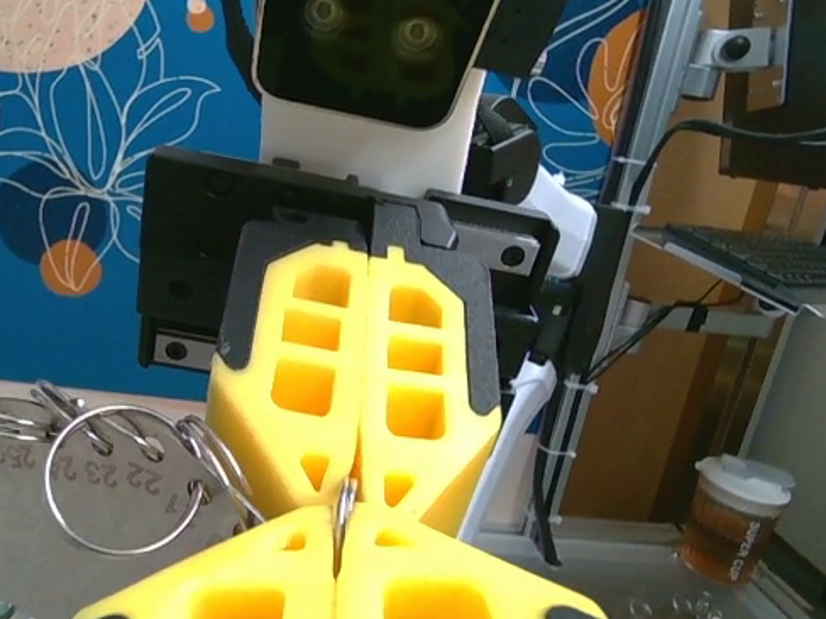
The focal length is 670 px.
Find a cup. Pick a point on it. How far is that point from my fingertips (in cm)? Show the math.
Where the fingertips would meet: at (338, 540), depth ≈ 9.4 cm
Cup: at (742, 496), depth ≈ 73.1 cm
Ahead = object depth − fingertip depth = 73.1 − 9.4 = 63.7 cm
Right of the fingertips ≈ 45.8 cm
Down from the fingertips ≈ 19.1 cm
Distance = √(ahead² + right² + down²) = √(63.7² + 45.8² + 19.1²) = 80.7 cm
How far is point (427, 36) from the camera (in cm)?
12.9
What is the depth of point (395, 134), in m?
0.15
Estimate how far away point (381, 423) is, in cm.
10.8
